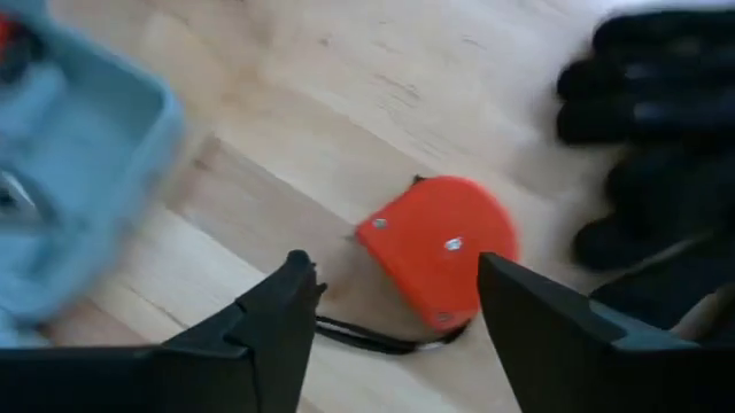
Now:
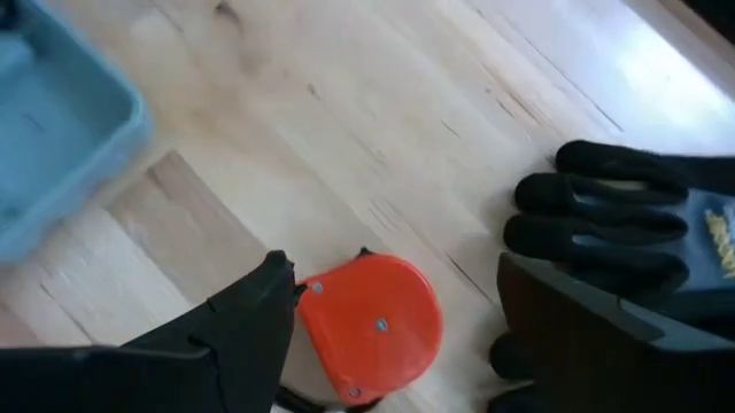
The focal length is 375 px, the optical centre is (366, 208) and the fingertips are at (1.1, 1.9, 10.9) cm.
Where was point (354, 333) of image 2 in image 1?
[428, 258]
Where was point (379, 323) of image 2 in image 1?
[451, 243]
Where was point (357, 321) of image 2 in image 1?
[428, 246]
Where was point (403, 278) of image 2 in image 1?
[464, 194]
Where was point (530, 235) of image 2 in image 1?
[586, 120]
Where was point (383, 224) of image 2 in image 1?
[427, 151]
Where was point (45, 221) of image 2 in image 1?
[114, 229]
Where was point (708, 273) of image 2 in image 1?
out of view
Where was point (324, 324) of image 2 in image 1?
[395, 255]
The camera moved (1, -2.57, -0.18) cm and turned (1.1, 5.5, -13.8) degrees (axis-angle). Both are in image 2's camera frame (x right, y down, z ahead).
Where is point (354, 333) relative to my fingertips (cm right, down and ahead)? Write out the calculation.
Match in image 1: (428, 258)
Lens distortion: small
With the camera's turn undone = (428, 258) rotated by (-1.1, -5.5, 13.8) degrees = (378, 274)
Disparity in y = 274 − 333 = -59 px
Pixels from centre = 274 − 208 = 66 px
Depth = (focal length × move down − pixels from centre × move ahead) ÷ disparity = (375 × (-2.57) − 66 × (-0.18)) ÷ (-59) = (-963.75 − (-11.88)) ÷ (-59) = -951.87 ÷ (-59) = 16.1 cm
Right of the camera = (x − centre x) × depth ÷ focal length = (354 − 366) × 16.1 ÷ 375 = -0.5 cm
Down from the camera = (y − centre y) × depth ÷ focal length = (333 − 208) × 16.1 ÷ 375 = 5.4 cm
From the fingertips = (right, down, depth) − fingertips = (-0.5, 5.4, 16.1) − (1.1, 1.9, 10.9) = (-1.6, 3.5, 5.2) cm
Is that point where the fingertips would close? no
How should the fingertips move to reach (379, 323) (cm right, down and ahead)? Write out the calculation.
Match in image 1: (451, 243)
Lens distortion: small
With the camera's turn undone = (451, 243) rotated by (-1.1, -5.5, 13.8) degrees = (403, 264)
Disparity in y = 264 − 323 = -59 px
Pixels from centre = 264 − 208 = 56 px
Depth = (focal length × move down − pixels from centre × move ahead) ÷ disparity = (375 × (-2.57) − 56 × (-0.18)) ÷ (-59) = (-963.75 − (-10.08)) ÷ (-59) = -953.67 ÷ (-59) = 16.2 cm
Right of the camera = (x − centre x) × depth ÷ focal length = (379 − 366) × 16.2 ÷ 375 = 0.6 cm
Down from the camera = (y − centre y) × depth ÷ focal length = (323 − 208) × 16.2 ÷ 375 = 5.0 cm
From the fingertips = (right, down, depth) − fingertips = (0.6, 5.0, 16.2) − (1.1, 1.9, 10.9) = (-0.5, 3.1, 5.3) cm
Is that point where the fingertips would close? no
